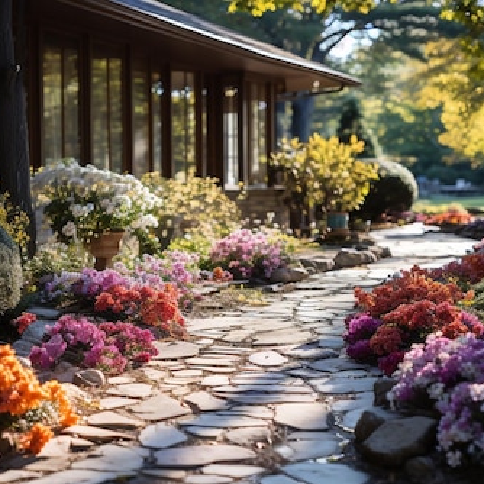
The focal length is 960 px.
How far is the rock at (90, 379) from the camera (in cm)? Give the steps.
Opposite edges: (74, 376), (107, 380)
True size ≈ 21.0 cm
Apparent size = √((107 − 74)² + (380 − 376)²) = 33 px
Distance = focal length × true size ÷ apparent size = 960 × 21.0 ÷ 33 = 610.9 cm
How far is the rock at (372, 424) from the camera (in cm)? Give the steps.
Opposite edges: (355, 442), (394, 413)
True size ≈ 24.2 cm
Apparent size = √((394 − 355)² + (442 − 413)²) = 49 px
Distance = focal length × true size ÷ apparent size = 960 × 24.2 ÷ 49 = 474.1 cm
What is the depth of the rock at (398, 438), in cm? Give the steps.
Opposite edges: (366, 458), (436, 421)
True size ≈ 37.0 cm
Apparent size = √((436 − 366)² + (458 − 421)²) = 79 px
Distance = focal length × true size ÷ apparent size = 960 × 37.0 ÷ 79 = 449.6 cm
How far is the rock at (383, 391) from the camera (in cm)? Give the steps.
Opposite edges: (387, 377), (376, 406)
True size ≈ 17.0 cm
Apparent size = √((387 − 376)² + (406 − 377)²) = 31 px
Distance = focal length × true size ÷ apparent size = 960 × 17.0 ÷ 31 = 526.5 cm
